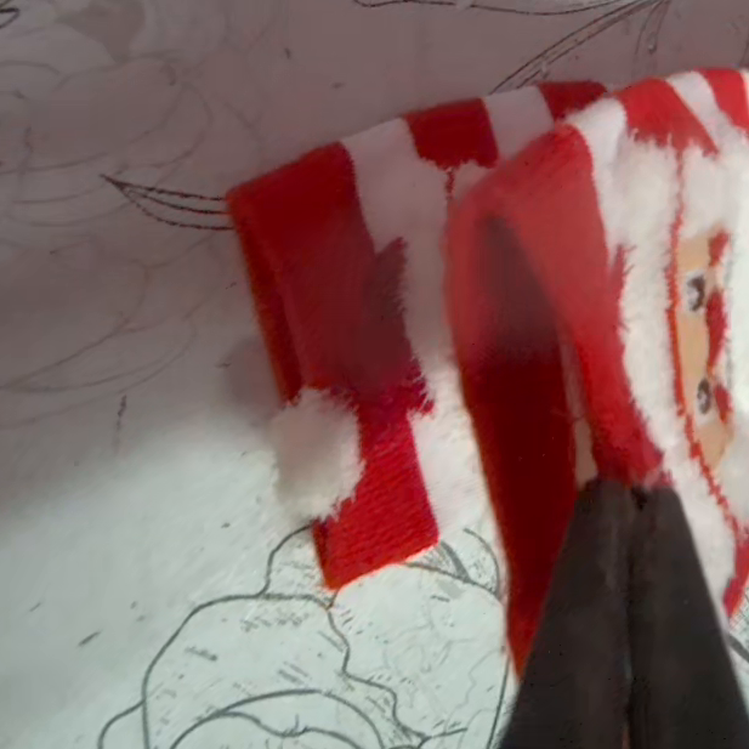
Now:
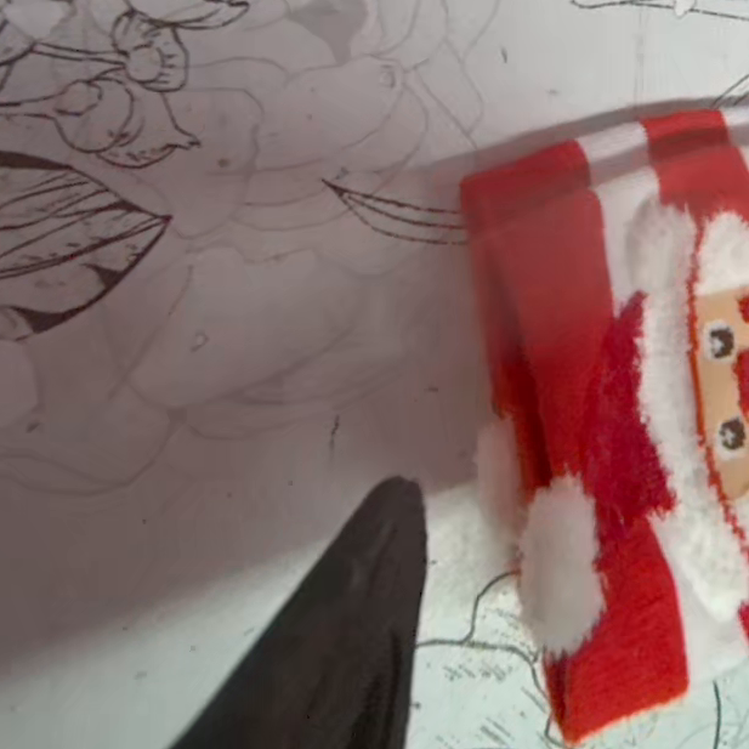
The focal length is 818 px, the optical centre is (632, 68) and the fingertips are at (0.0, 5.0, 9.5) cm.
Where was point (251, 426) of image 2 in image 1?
[32, 413]
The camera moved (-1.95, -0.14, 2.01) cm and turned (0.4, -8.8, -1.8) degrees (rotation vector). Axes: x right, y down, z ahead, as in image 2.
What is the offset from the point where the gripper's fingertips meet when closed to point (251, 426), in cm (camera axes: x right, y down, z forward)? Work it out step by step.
Same point in image 1: (32, 413)
Lens distortion: small
Without the rotation = (32, 413) rotated by (-0.4, 8.8, 1.8) degrees = (196, 372)
Disparity in x = 196 − 251 = -55 px
Pixels from centre = 196 − 632 = -436 px
Depth = (focal length × move right − pixels from centre × move ahead) / disparity = (818 × (-1.95) − (-436) × 2.01) / (-55) = (-1595.1 − (-876.36)) / (-55) = -718.74 / (-55) = 13.1 cm
Right of the camera ≈ -6.1 cm
Down from the camera ≈ 5.4 cm
From the fingertips = (right, down, depth) − fingertips = (-6.1, 5.4, 13.1) − (0.0, 5.0, 9.5) = (-6.1, 0.4, 3.6) cm
Between the fingers? no
